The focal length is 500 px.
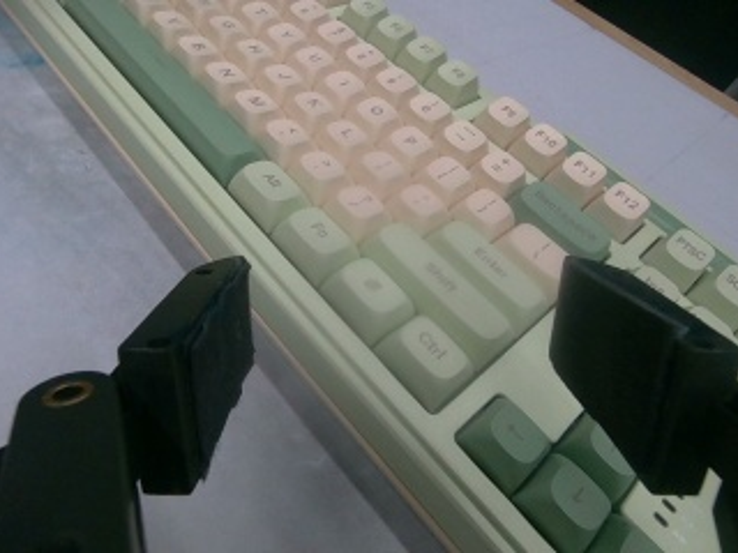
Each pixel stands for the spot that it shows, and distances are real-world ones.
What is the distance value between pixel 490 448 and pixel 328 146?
111 millimetres

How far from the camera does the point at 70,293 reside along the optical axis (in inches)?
5.72

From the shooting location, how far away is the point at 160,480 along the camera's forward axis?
6.9 centimetres

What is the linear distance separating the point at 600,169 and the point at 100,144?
0.613 feet

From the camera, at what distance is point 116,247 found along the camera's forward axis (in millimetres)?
159

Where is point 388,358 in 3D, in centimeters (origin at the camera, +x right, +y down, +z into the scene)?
(0.5, 2.2, 13.3)

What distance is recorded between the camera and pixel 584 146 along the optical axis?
21.2 centimetres

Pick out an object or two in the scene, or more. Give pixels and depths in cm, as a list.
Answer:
- ctrl key [430,351]: 13.1 cm
- green arrow keys [538,459]: 12.1 cm

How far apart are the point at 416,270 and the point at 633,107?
0.262 metres

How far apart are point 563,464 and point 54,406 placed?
0.355ft

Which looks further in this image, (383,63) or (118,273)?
(383,63)

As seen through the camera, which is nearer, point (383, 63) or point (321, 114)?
point (321, 114)

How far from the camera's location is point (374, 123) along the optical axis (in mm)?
184

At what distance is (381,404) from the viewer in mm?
128

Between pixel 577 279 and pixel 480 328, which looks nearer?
pixel 577 279

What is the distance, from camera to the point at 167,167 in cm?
16.1

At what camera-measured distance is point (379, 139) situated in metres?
0.184

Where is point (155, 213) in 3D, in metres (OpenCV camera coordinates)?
(-0.074, -0.022, 0.172)
